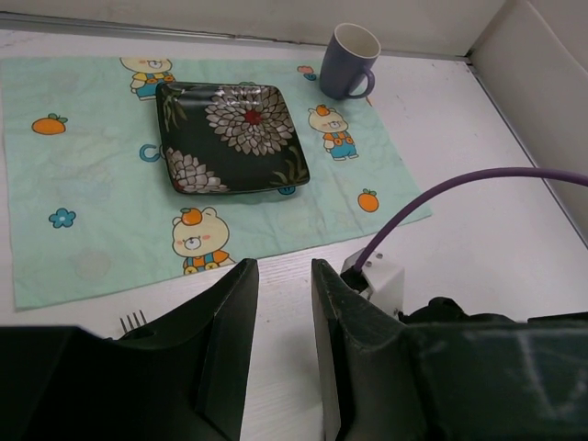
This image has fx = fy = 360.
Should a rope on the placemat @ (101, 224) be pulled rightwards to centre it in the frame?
yes
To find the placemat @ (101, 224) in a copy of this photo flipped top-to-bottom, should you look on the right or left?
left
